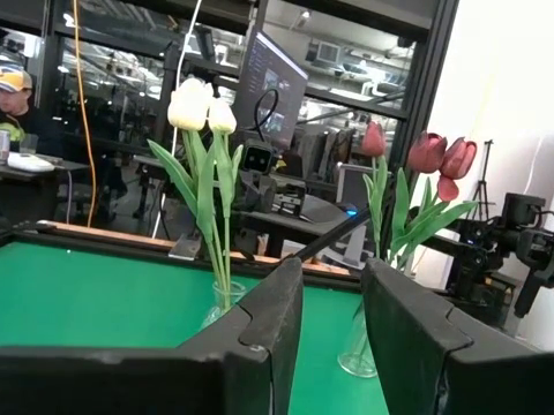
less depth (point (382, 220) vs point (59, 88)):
point (382, 220)
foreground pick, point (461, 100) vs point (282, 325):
point (282, 325)
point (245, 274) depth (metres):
0.76
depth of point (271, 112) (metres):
1.44
